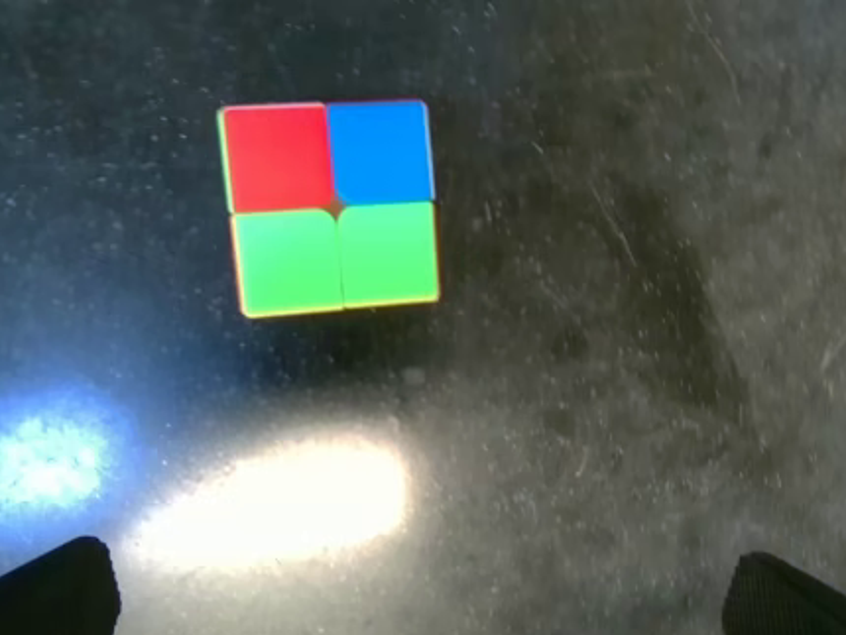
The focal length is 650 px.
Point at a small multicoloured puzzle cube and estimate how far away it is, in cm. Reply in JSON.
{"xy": [327, 164], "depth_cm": 15.6}
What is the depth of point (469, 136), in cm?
21.1
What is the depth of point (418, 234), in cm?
16.2
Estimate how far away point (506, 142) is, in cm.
21.4
